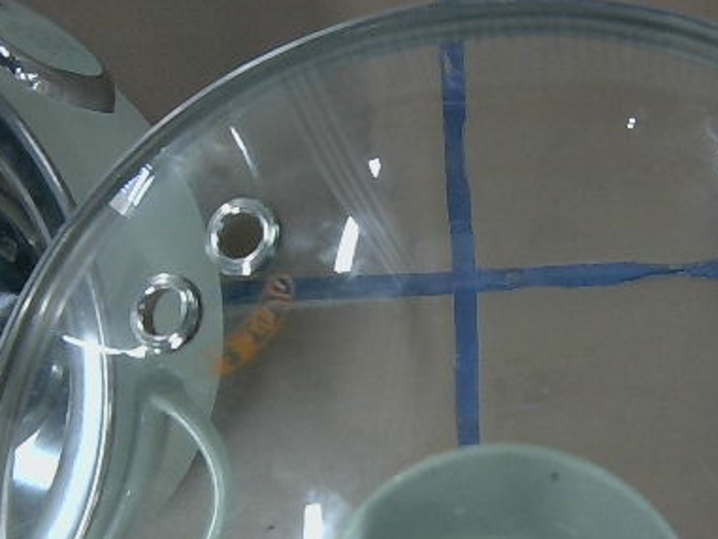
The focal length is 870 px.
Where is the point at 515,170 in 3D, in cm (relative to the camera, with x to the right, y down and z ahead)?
(6.7, -4.2, 37.1)

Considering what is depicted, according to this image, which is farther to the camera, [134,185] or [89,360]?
[89,360]

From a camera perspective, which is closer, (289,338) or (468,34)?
(468,34)

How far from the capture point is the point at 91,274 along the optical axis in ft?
0.711

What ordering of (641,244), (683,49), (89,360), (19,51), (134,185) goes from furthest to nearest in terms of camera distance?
(641,244), (19,51), (89,360), (134,185), (683,49)

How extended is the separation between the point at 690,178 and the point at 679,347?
0.241 ft

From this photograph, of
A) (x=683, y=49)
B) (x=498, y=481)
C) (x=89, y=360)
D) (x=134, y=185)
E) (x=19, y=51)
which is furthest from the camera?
(x=19, y=51)

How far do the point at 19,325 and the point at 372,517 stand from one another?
0.101 metres

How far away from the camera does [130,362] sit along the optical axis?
25.5cm

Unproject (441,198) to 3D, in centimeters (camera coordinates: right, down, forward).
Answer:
(3.6, -3.0, 37.6)

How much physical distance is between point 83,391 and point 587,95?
23.2cm

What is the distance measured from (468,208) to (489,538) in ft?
0.780

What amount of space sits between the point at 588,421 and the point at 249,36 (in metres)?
0.221

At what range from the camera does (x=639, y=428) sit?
0.375 metres

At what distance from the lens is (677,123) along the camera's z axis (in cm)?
36.0

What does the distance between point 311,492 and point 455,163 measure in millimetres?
161

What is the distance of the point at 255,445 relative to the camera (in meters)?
0.394

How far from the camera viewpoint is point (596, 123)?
364mm

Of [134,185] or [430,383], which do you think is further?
[430,383]

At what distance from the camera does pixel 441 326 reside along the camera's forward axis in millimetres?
380

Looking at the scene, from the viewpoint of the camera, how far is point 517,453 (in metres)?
0.156

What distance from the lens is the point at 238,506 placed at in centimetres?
39.7

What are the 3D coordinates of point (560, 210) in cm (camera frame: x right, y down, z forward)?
(8.7, -2.6, 37.0)
